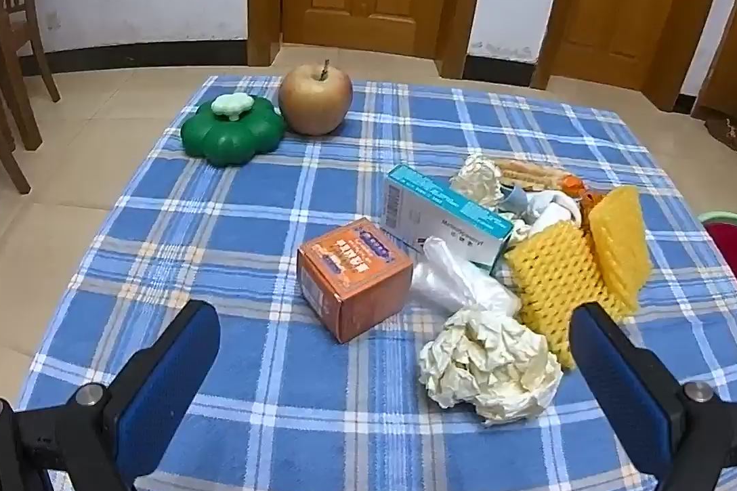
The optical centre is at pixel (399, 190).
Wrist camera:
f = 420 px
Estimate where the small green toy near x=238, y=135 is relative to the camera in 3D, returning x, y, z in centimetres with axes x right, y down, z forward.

(-13.5, -4.2, 33.5)

